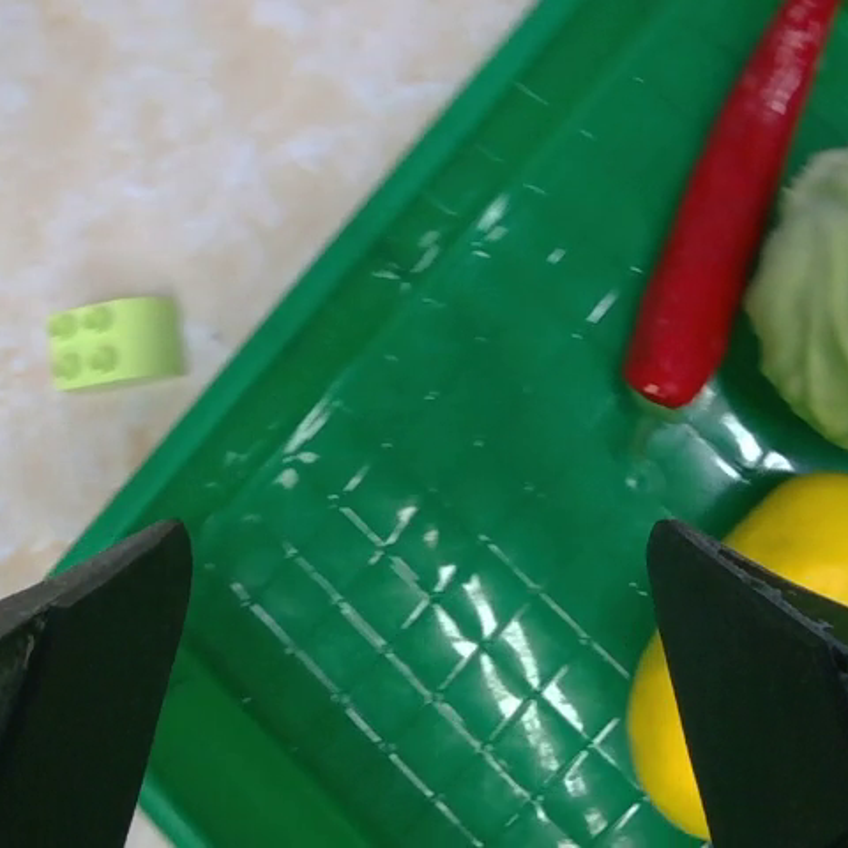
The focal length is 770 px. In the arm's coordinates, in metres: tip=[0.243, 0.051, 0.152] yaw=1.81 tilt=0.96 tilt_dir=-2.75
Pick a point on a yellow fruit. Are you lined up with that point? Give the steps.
Yellow fruit: pixel (831, 530)
Spot straight below the gripper: (505, 512)
Error right in the picture: about 0.099 m
Error up in the picture: about -0.003 m
Picture right, in the arm's axes = (cos(yaw), sin(yaw)) = (cos(1.81), sin(1.81)) = (-0.237, 0.972)
Picture up, in the arm's axes = (-sin(yaw), cos(yaw)) = (-0.972, -0.237)
Move = error right * picture right + error up * picture up = 0.099 * (-0.237, 0.972) + (-0.003) * (-0.972, -0.237) = (-0.021, 0.097) m
New position = tip + move = (0.243, 0.051) + (-0.021, 0.097) = (0.222, 0.148) m
Distance to move = sqrt((-0.021)^2 + 0.097^2) = 0.099 m
Lined up (within 0.02 m)? 0.099 >= 0.02, so no
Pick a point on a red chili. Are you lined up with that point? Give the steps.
Red chili: pixel (689, 304)
Spot straight below the gripper: (505, 512)
Error right in the picture: about 0.064 m
Error up in the picture: about 0.069 m
Picture right, in the arm's axes = (cos(yaw), sin(yaw)) = (cos(1.81), sin(1.81)) = (-0.237, 0.972)
Picture up, in the arm's axes = (-sin(yaw), cos(yaw)) = (-0.972, -0.237)
Move = error right * picture right + error up * picture up = 0.064 * (-0.237, 0.972) + 0.069 * (-0.972, -0.237) = (-0.082, 0.046) m
New position = tip + move = (0.243, 0.051) + (-0.082, 0.046) = (0.161, 0.097) m
Distance to move = sqrt((-0.082)^2 + 0.046^2) = 0.094 m
Lined up (within 0.02 m)? 0.094 >= 0.02, so no
